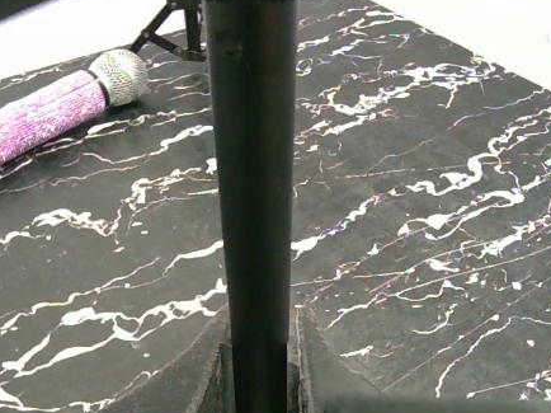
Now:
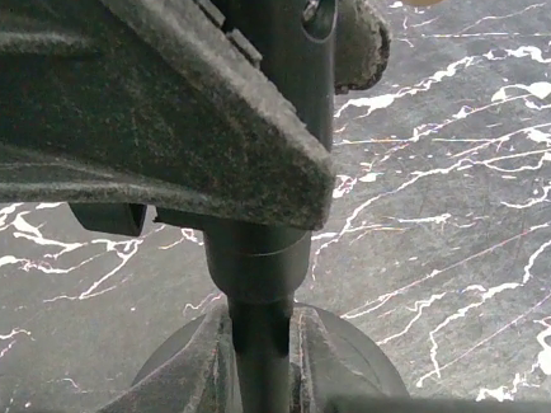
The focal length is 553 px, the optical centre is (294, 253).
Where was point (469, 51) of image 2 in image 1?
[375, 189]
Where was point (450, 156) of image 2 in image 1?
[368, 292]
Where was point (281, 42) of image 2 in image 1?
moved
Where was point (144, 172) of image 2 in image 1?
moved
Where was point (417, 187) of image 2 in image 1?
[343, 323]
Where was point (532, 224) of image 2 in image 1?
[438, 348]
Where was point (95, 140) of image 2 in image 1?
moved
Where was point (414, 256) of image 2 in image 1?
hidden
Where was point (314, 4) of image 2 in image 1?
moved
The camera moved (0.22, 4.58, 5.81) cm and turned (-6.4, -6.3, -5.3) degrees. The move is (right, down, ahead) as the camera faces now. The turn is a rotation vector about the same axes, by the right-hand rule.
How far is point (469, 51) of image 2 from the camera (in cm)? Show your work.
In image 1: (375, 189)
Lens distortion: small
Corrected for the turn = (375, 189) rotated by (6.4, 6.3, 5.3) degrees = (449, 134)
Disparity in y = 134 - 51 = 83 px
Pixels from centre = 134 - 253 = -119 px
Depth = (focal length * move down - pixels from centre * move ahead) / disparity = (553 * 4.58 - (-119) * 5.81) / 83 = (2532.74 - (-691.39)) / 83 = 3224.13 / 83 = 38.8 cm
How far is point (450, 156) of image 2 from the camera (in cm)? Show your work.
In image 1: (368, 292)
Lens distortion: small
Corrected for the turn = (368, 292) rotated by (6.4, 6.3, 5.3) degrees = (430, 240)
Disparity in y = 240 - 156 = 84 px
Pixels from centre = 240 - 253 = -13 px
Depth = (focal length * move down - pixels from centre * move ahead) / disparity = (553 * 4.58 - (-13) * 5.81) / 84 = (2532.74 - (-75.53)) / 84 = 2608.27 / 84 = 31.1 cm
